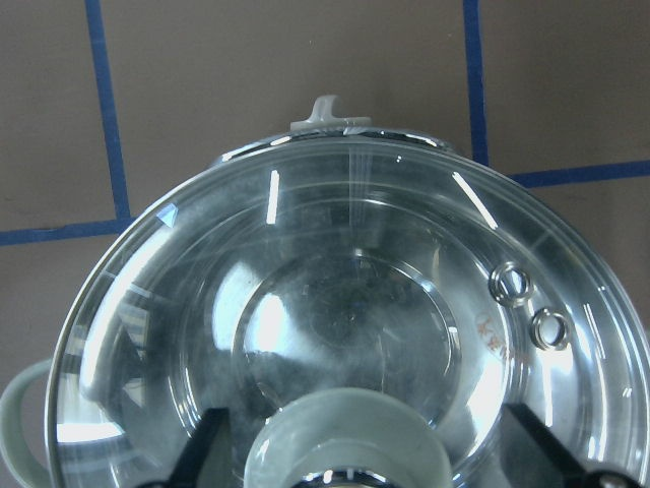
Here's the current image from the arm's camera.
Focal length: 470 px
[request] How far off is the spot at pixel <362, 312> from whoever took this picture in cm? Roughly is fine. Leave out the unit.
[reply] 27
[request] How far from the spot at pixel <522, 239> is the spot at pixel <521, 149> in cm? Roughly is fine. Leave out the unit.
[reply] 14
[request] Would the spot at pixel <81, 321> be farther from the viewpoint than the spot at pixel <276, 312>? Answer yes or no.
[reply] No.
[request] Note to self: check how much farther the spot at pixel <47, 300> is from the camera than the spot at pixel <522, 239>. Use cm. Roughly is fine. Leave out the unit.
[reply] 14
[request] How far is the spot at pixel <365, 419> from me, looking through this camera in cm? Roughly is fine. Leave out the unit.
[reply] 16
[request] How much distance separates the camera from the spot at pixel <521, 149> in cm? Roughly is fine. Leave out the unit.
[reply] 30
